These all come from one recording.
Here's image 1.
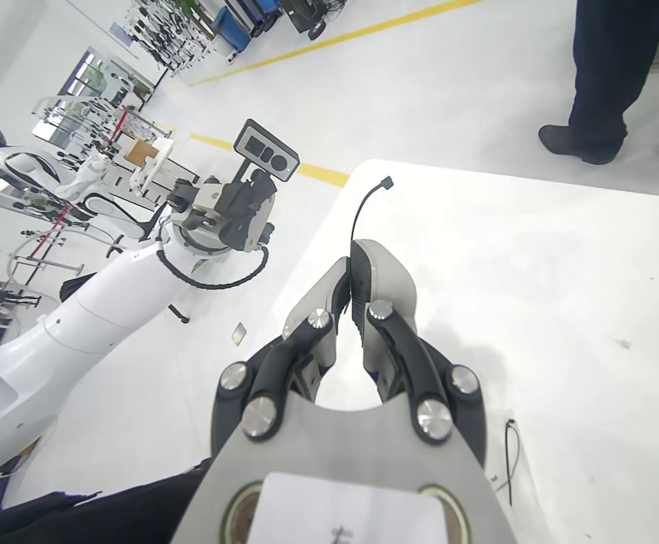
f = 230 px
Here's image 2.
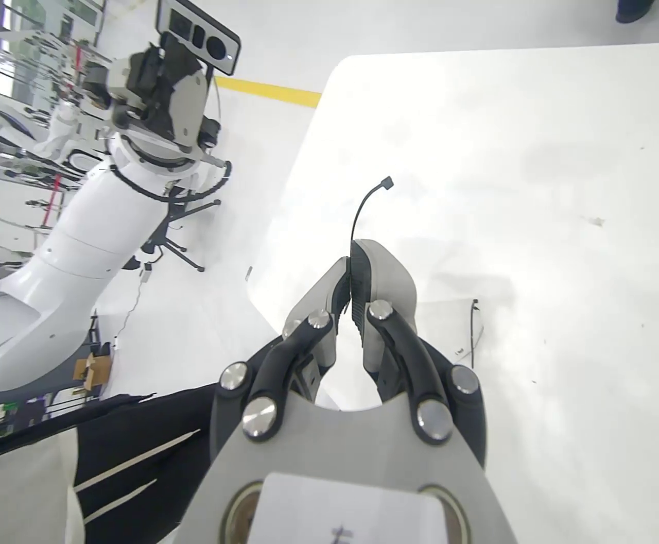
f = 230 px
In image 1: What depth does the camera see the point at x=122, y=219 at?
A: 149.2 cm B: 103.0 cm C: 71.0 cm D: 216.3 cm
D
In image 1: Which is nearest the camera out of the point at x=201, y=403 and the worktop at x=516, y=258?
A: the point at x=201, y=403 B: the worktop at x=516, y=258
B
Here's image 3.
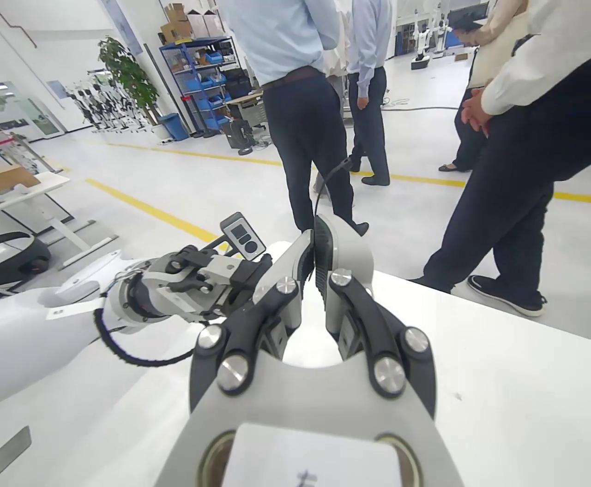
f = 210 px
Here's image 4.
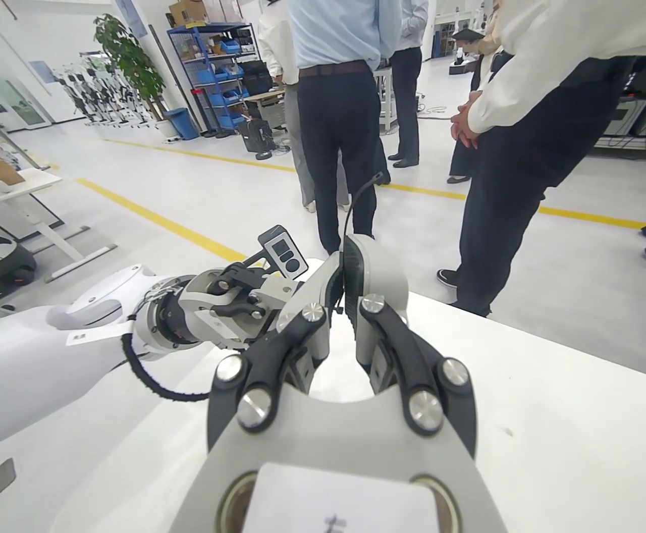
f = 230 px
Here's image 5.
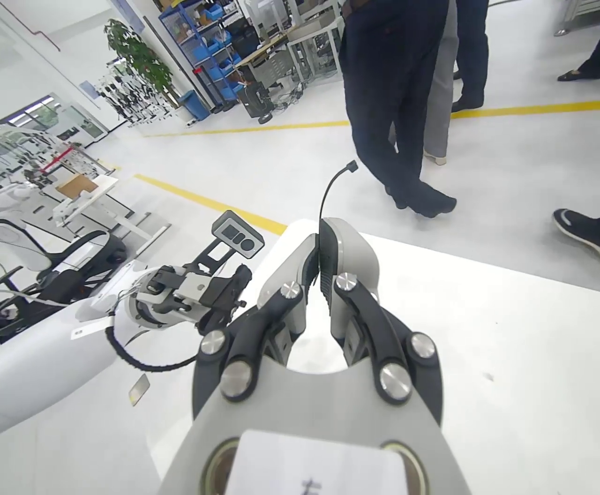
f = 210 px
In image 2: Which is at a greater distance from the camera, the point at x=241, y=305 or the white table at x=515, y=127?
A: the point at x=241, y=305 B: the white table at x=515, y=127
A
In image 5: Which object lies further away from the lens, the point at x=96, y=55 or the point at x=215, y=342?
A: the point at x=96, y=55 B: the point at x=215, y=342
A
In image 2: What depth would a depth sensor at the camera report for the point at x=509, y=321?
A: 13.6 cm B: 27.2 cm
B
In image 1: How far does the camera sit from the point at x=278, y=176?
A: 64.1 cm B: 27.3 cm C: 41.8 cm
B
